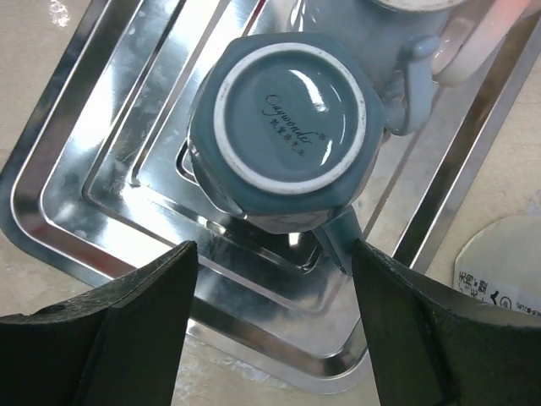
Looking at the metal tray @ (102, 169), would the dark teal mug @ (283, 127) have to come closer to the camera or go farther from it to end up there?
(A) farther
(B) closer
A
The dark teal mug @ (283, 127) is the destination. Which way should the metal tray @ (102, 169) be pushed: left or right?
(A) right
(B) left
A
